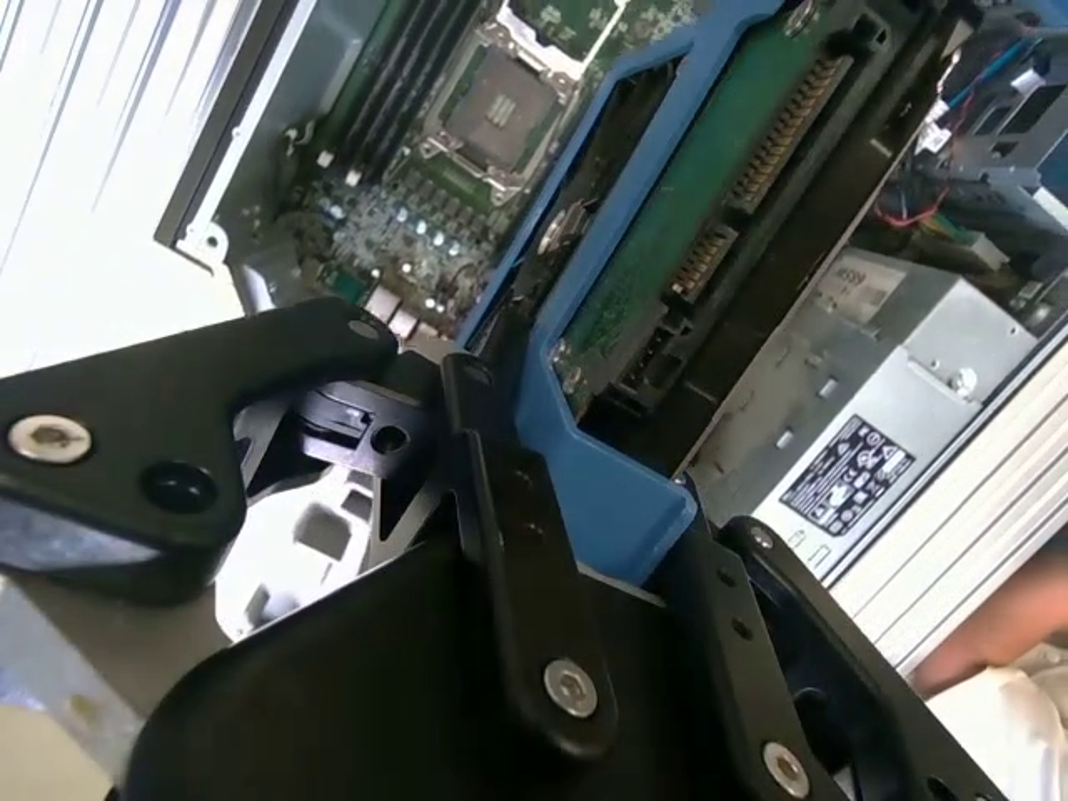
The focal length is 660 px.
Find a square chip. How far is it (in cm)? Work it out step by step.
Location: (503, 115)
Edges: (471, 157), (528, 71)
Apparent size = sqrt((528 - 471)**2 + (157 - 71)**2) = 103 px
Real size ~ 6.6 cm
Distance from the camera = focal length * real size / apparent size = 660 * 6.6 / 103 = 42.3 cm
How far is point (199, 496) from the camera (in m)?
0.069
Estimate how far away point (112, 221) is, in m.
0.311
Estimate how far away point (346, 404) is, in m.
0.105
